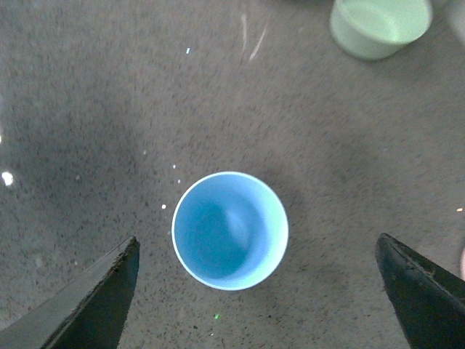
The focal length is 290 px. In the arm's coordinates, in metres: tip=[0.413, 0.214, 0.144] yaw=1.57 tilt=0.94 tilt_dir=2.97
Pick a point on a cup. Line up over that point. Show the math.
Cup: pixel (229, 230)
Spot straight below the gripper: (204, 271)
Offset right in the picture ≈ 0.031 m
Offset up in the picture ≈ 0.044 m
Picture right, in the arm's axes = (cos(yaw), sin(yaw)) = (cos(1.57), sin(1.57)) = (0.001, 1.000)
Picture up, in the arm's axes = (-sin(yaw), cos(yaw)) = (-1.000, 0.001)
Move = offset right × picture right + offset up × picture up = 0.031 × (0.001, 1.000) + 0.044 × (-1.000, 0.001) = (-0.044, 0.031) m
Target = tip + move = (0.413, 0.214) + (-0.044, 0.031) = (0.369, 0.245) m
Length of the move = √((-0.044)² + 0.031²) = 0.054 m
Lined up before the move (within 0.02 m)? 0.054 ≥ 0.02, so no
